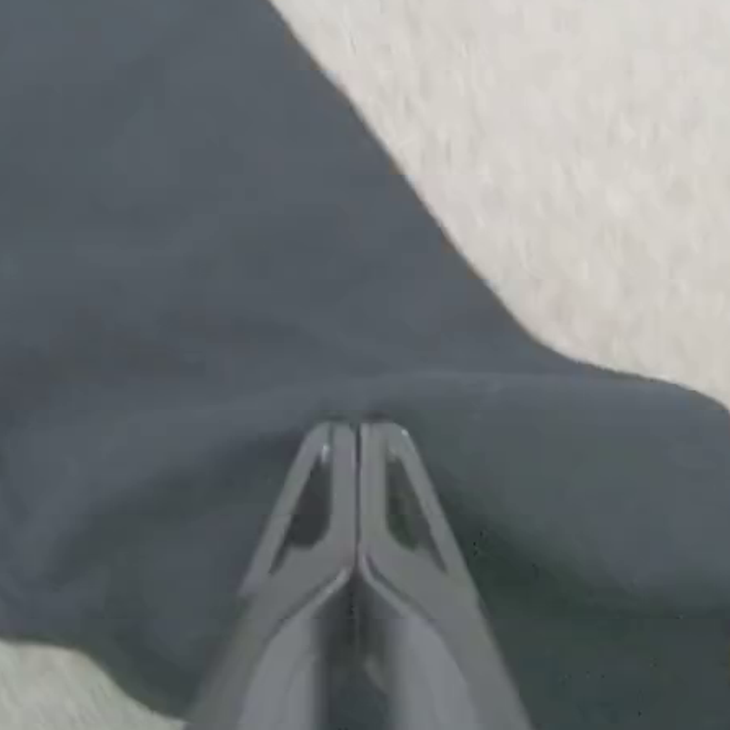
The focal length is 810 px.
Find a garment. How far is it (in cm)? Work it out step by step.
Location: (147, 276)
Endpoints: (60, 644), (451, 247)
Size in the image = sqrt((451 - 60)**2 + (644 - 247)**2) = 557 px
Physical size ~ 9.9 cm
Distance = focal length * physical size / size in the image = 810 * 9.9 / 557 = 14.4 cm
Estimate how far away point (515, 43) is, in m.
0.188
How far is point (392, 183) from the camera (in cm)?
16.3
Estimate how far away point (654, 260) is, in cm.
17.7
